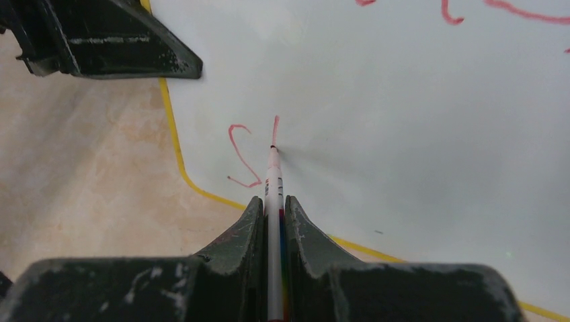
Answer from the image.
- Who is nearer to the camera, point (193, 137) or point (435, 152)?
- Pretty sure it's point (435, 152).
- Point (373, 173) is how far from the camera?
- About 185 millimeters.
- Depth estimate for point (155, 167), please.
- Point (155, 167) sits about 305 millimeters away.
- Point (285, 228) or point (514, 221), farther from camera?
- Probably point (514, 221).
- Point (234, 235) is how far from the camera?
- 94 millimeters.
